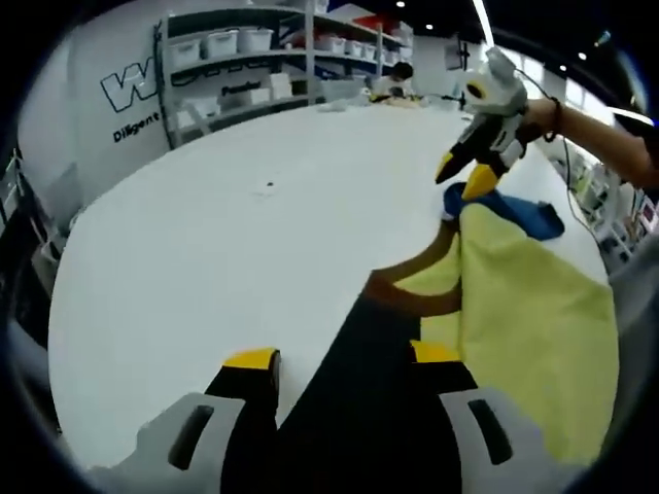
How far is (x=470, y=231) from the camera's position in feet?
0.556

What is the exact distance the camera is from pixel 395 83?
1.824 metres

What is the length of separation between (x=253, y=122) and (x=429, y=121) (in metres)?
0.677

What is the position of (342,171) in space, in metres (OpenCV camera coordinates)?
(0.013, -0.115, 0.323)

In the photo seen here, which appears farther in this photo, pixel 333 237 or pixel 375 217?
pixel 375 217

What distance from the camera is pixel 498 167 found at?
16.9cm

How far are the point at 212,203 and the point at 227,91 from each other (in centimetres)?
249.8

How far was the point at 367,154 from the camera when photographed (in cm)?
37.9

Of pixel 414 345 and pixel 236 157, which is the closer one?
pixel 414 345

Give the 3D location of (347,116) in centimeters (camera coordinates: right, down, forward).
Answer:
(4.7, -45.6, 67.4)

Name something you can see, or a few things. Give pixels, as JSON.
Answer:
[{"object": "metal shelving rack", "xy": [257, 62]}]

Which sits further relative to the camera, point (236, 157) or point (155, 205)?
point (236, 157)

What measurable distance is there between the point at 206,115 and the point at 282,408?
2.204m

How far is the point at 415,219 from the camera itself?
234mm

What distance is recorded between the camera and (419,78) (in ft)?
11.596

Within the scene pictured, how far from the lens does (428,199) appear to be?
10.51 inches

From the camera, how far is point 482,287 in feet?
0.459

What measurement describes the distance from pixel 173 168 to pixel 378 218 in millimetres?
513
